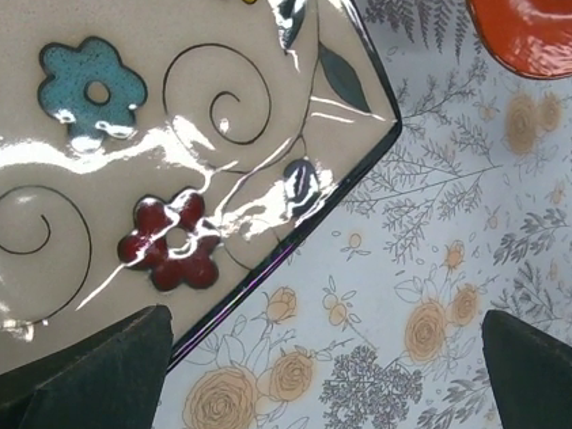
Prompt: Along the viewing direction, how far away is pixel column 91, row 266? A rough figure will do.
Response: It's 186 millimetres away.

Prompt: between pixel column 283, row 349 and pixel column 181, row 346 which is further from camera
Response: Pixel column 283, row 349.

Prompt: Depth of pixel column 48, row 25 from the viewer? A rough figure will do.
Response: Somewhere near 181 millimetres.

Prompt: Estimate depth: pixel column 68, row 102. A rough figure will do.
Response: Its depth is about 184 millimetres.

